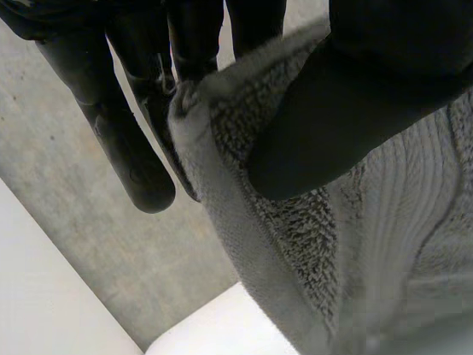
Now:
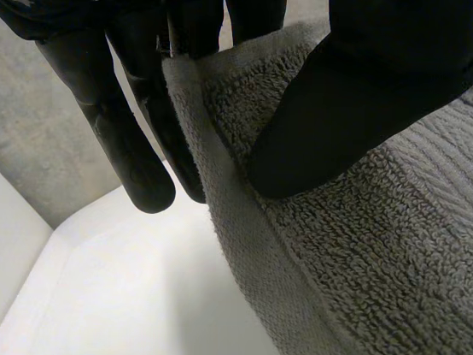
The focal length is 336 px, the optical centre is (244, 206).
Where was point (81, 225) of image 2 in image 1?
[167, 350]
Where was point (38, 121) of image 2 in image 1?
[137, 277]
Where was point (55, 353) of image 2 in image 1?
out of view
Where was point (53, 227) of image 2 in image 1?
[143, 351]
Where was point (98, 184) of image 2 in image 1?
[174, 315]
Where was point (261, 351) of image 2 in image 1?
out of view
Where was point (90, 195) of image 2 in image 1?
[168, 324]
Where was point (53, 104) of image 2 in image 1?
[147, 265]
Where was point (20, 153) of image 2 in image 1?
[124, 299]
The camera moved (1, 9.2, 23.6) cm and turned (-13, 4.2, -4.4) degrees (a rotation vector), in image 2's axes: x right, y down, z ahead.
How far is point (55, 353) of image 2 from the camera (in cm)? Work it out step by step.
Same point in image 1: out of view, so can't triangulate
Estimated depth ≈ 24.7 cm
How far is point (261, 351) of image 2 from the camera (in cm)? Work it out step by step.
Same point in image 1: out of view, so can't triangulate
Estimated depth ≈ 16.4 cm
